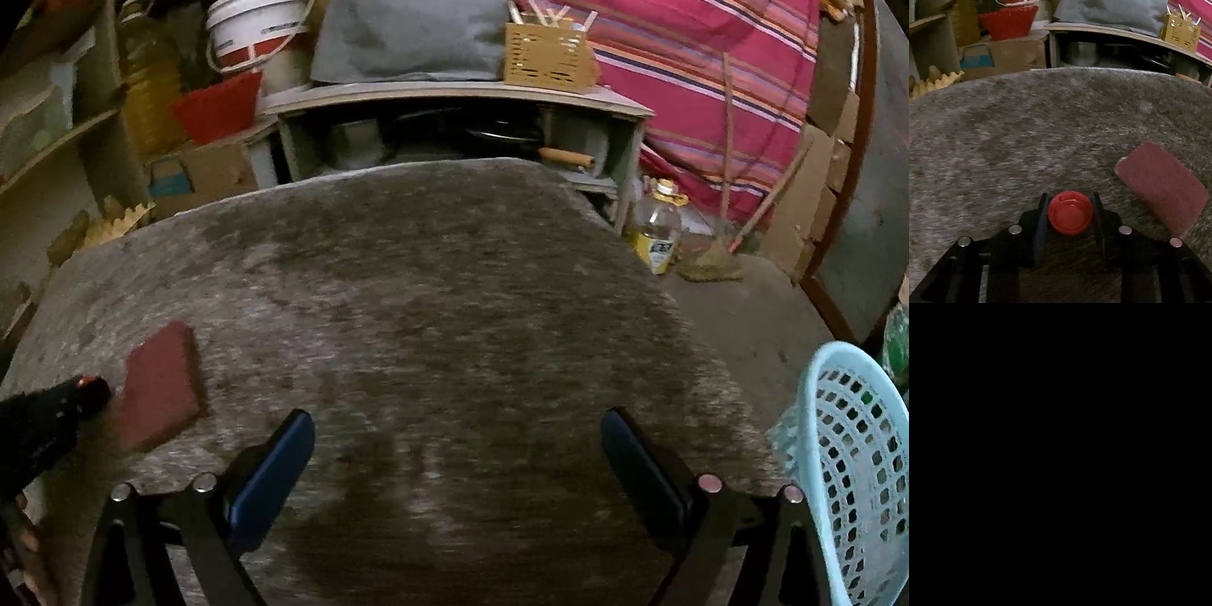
1. What distance is the grey shaggy mat at pixel 1014,146 from the camera at?
approx. 6.6 in
2. Please determine whether pixel 987,242 is closer to the camera than the red bottle cap at pixel 1070,212.
yep
3. Given pixel 1015,77 and pixel 1100,61, return the one farther from the camera.
pixel 1100,61
4. Measure pixel 1100,61 to the red bottle cap at pixel 1070,212, straight line.
approx. 31.2 in
5. Pixel 1062,126: less than 5 in from camera?
nope
6. am i right that pixel 1183,187 is further from camera than pixel 1180,81
nope
7. distance camera pixel 1090,239
approx. 4.2 in
